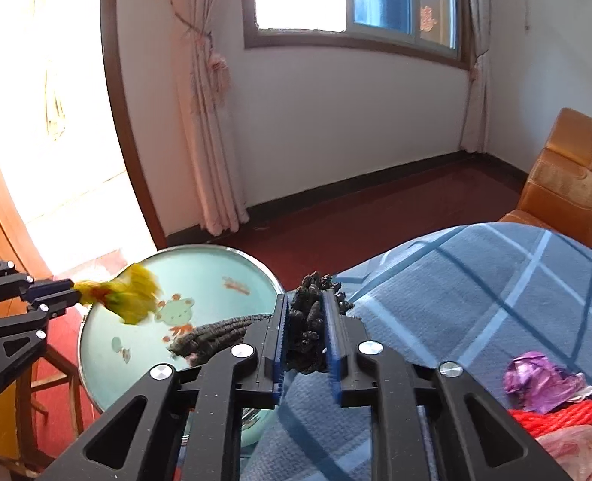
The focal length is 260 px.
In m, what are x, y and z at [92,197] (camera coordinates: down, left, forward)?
(-0.389, 1.921, 1.926)

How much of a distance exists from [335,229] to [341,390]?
1.303 m

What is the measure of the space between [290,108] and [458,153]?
1722mm

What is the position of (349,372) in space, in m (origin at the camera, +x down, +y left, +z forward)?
(0.039, -0.015, 0.069)

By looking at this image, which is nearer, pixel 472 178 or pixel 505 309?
pixel 505 309

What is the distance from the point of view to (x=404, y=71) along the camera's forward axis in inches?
50.16

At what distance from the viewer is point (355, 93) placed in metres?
1.225

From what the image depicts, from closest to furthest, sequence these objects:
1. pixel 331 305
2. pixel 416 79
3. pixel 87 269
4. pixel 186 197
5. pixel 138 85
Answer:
1. pixel 331 305
2. pixel 138 85
3. pixel 186 197
4. pixel 87 269
5. pixel 416 79

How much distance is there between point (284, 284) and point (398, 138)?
120.4cm

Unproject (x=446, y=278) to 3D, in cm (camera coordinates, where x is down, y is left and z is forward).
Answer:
(3.6, -14.2, 22.1)

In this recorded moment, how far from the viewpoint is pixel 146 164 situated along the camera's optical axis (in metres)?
0.925

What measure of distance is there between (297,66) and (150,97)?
65.0cm

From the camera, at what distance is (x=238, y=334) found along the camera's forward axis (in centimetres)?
12.1

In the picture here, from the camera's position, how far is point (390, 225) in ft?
4.476

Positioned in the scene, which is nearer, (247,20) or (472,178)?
(247,20)

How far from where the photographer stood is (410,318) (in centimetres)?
19.2

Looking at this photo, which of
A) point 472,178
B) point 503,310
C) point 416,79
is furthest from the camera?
point 472,178

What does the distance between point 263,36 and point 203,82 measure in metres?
0.364

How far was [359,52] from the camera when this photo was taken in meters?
1.089

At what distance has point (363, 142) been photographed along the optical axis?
143.6 cm

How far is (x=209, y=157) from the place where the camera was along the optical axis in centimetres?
93.2

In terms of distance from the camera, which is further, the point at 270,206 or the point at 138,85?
the point at 270,206

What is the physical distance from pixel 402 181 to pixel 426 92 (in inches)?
26.64
